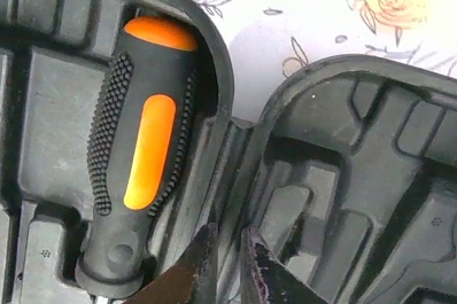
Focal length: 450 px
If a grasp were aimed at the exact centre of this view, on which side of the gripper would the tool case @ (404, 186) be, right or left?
right

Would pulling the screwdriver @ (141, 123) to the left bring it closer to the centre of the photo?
no

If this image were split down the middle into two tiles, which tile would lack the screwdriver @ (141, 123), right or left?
right

